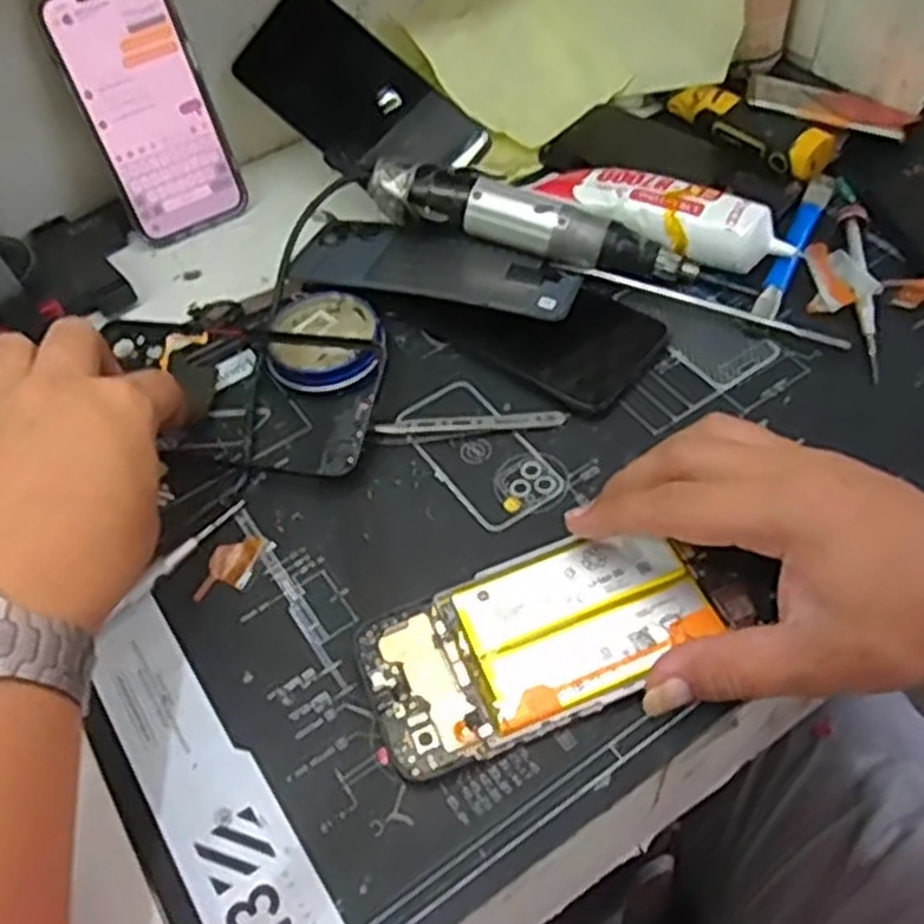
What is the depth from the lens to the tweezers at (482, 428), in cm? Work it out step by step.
Opposite edges: (372, 434), (568, 418)
Physical size parallel to the image plane ≈ 10.0 cm
Apparent size = √((568 − 372)² + (434 − 418)²) = 197 px
Focal length ≈ 890 px
Depth = focal length × physical size ÷ apparent size = 890 × 10.0 ÷ 197 = 45.2 cm
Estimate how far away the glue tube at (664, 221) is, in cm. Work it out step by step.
Opposite edges: (539, 178), (799, 257)
Physical size parallel to the image plane ≈ 15.7 cm
Apparent size = √((799 − 539)² + (257 − 178)²) = 272 px
Depth = focal length × physical size ÷ apparent size = 890 × 15.7 ÷ 272 = 51.4 cm
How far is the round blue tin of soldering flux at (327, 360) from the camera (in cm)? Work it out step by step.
Opposite edges: (272, 330), (382, 330)
Physical size parallel to the image plane ≈ 6.0 cm
Apparent size = 382 − 272 = 110 px
Depth = focal length × physical size ÷ apparent size = 890 × 6.0 ÷ 110 = 48.5 cm
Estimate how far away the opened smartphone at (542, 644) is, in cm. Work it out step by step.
Opposite edges: (381, 738), (776, 566)
Physical size parallel to the image plane ≈ 18.4 cm
Apparent size = √((776 − 381)² + (738 − 566)²) = 431 px
Depth = focal length × physical size ÷ apparent size = 890 × 18.4 ÷ 431 = 38.0 cm
